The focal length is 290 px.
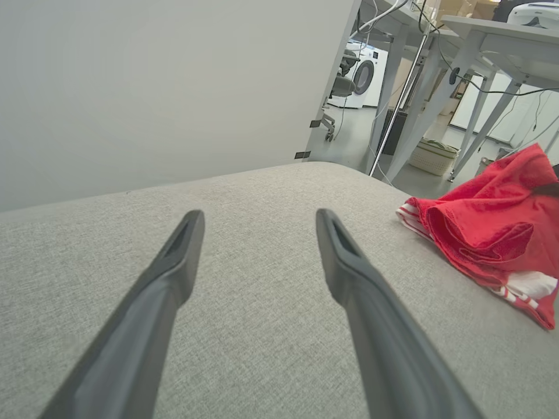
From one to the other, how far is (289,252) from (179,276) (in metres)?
0.201

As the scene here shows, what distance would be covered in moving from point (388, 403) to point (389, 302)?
22mm

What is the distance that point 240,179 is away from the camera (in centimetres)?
41.7

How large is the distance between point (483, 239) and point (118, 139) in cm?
54.3

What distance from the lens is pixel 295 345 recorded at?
7.39 inches

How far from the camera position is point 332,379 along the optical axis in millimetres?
176

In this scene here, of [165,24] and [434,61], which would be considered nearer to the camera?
[165,24]

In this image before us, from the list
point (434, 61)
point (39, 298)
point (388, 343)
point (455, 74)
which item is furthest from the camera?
point (434, 61)

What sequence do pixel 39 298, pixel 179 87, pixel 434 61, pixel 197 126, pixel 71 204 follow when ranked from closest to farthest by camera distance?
pixel 39 298 → pixel 71 204 → pixel 179 87 → pixel 197 126 → pixel 434 61

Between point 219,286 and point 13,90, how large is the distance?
0.400 m

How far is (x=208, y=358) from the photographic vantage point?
0.162m

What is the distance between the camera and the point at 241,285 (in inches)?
8.60

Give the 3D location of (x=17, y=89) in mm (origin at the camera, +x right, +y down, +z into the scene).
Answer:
(-355, -162, 335)

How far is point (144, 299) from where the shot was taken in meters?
0.067

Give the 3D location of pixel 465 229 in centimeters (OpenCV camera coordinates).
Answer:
(21.4, 2.3, 34.9)

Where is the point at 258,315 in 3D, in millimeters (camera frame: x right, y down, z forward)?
(-15, 73, 199)

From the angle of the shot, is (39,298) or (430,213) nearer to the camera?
(39,298)

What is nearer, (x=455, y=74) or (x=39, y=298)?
(x=39, y=298)

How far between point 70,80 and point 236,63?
0.293 meters

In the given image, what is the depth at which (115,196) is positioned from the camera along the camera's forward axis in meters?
0.301

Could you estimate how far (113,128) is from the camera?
44.6 cm

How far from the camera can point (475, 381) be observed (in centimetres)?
21.1

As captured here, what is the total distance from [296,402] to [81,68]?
1.575 ft
